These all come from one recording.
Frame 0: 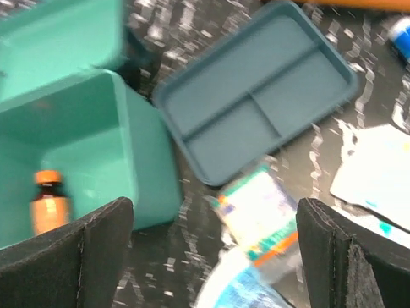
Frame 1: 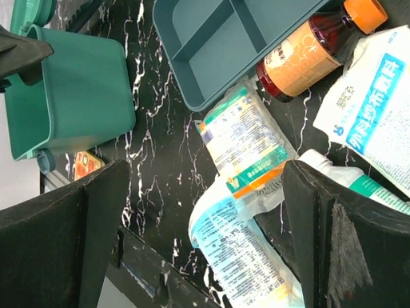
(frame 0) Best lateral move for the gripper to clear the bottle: right.
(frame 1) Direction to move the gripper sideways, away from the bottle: left.
